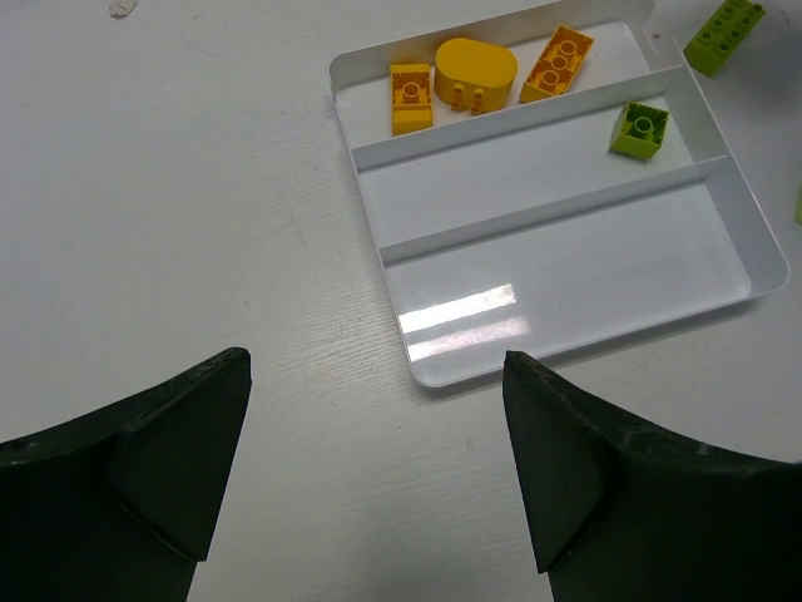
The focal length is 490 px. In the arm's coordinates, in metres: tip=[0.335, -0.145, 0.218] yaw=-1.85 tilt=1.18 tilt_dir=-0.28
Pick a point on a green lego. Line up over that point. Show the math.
Green lego: pixel (639, 132)
Spot straight below the gripper: (385, 415)
Gap right in the picture ≈ 0.190 m
Gap up in the picture ≈ 0.205 m
Picture right, in the arm's axes = (cos(yaw), sin(yaw)) = (cos(-1.85), sin(-1.85)) = (-0.276, -0.961)
Picture up, in the arm's axes = (-sin(yaw), cos(yaw)) = (0.961, -0.276)
Move = gap right × picture right + gap up × picture up = 0.190 × (-0.276, -0.961) + 0.205 × (0.961, -0.276) = (0.145, -0.239) m
New position = tip + move = (0.335, -0.145) + (0.145, -0.239) = (0.480, -0.384) m
Length of the move = √(0.145² + (-0.239)²) = 0.280 m
Lined up already (within 0.02 m)? 0.280 ≥ 0.02, so no
